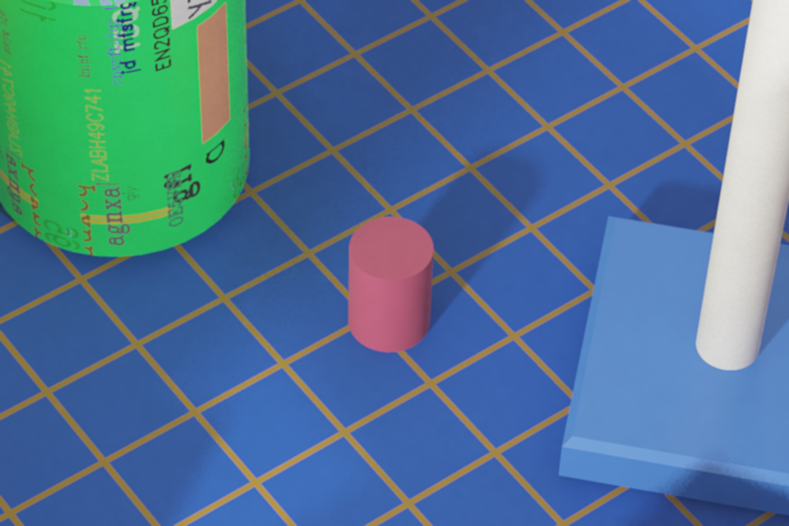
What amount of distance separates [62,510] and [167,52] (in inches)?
4.28

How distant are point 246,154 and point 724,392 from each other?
13.7cm

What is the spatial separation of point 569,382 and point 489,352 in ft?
0.070

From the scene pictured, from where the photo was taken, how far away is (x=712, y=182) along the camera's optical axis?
2.283 feet

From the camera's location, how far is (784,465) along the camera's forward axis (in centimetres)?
61.8

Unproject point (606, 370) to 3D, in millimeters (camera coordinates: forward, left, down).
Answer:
(635, -50, 25)

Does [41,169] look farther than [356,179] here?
No

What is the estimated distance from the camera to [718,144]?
70.5cm

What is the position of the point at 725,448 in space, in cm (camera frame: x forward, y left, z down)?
(62.0, -7.6, 4.3)

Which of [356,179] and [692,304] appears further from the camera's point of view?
[356,179]

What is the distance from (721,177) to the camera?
2.287 ft

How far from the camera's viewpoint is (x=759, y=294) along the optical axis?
0.616 meters

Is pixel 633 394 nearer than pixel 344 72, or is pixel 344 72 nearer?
pixel 633 394

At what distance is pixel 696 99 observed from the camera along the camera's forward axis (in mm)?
716

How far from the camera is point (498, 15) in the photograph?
2.412ft

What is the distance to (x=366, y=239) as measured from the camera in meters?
0.644

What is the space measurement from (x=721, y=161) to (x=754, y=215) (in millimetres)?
107
